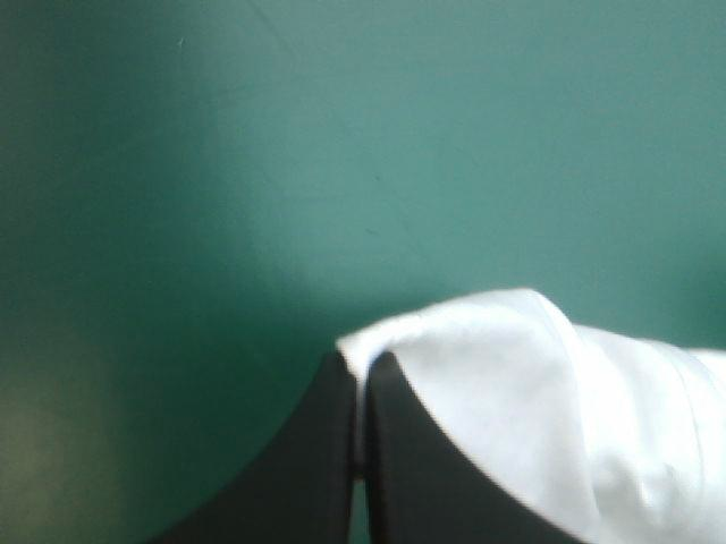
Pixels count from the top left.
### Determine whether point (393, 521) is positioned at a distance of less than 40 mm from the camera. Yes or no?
No.

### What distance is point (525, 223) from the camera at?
~250 mm.

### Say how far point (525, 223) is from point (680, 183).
~79 mm.

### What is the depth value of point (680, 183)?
~263 mm.

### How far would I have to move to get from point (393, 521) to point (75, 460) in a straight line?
~191 mm.

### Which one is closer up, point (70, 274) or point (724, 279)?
Point (70, 274).

